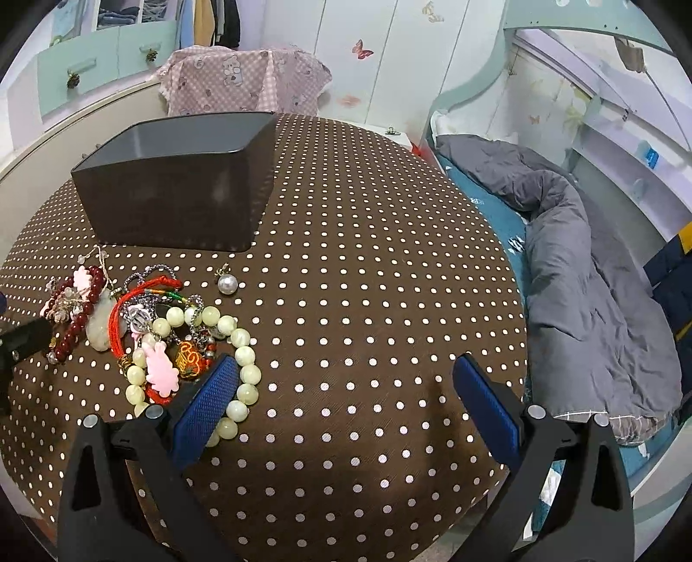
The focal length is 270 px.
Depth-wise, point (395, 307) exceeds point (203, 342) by 4 cm.
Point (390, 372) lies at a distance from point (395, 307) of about 4 cm.
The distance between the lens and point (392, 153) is 32 cm.
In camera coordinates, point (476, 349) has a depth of 14 cm.
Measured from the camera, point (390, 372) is 13 cm away.
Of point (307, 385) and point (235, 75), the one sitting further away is point (235, 75).
